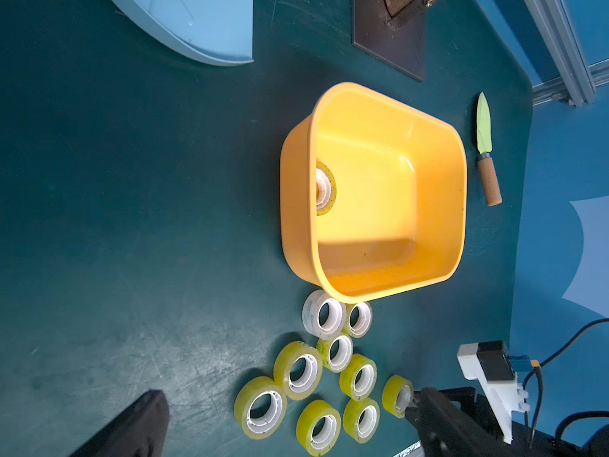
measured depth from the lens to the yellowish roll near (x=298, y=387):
24.7 cm
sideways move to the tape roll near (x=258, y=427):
3.0 cm left
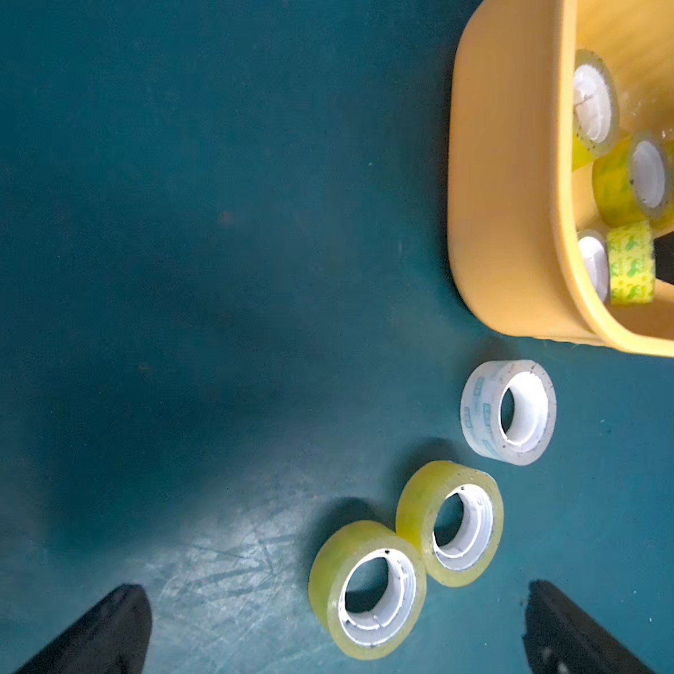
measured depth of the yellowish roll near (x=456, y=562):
16.5 cm
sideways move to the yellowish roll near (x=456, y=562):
5.1 cm right
